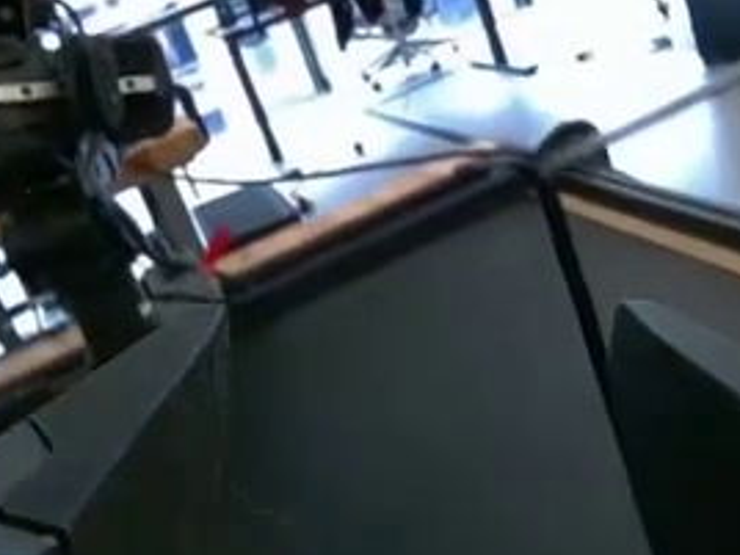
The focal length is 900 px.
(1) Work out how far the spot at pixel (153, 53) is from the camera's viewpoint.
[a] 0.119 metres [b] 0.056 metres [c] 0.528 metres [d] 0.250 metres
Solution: c
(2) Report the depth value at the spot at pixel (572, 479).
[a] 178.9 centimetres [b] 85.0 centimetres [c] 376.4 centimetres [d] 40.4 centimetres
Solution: d
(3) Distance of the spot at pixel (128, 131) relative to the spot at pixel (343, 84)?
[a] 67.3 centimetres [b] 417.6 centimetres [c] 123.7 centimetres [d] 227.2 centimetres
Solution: b
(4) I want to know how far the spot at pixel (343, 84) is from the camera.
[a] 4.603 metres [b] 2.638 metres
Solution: a
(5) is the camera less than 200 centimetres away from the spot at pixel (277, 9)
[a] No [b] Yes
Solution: a
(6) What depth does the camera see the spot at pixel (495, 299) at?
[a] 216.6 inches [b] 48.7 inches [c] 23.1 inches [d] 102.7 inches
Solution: c
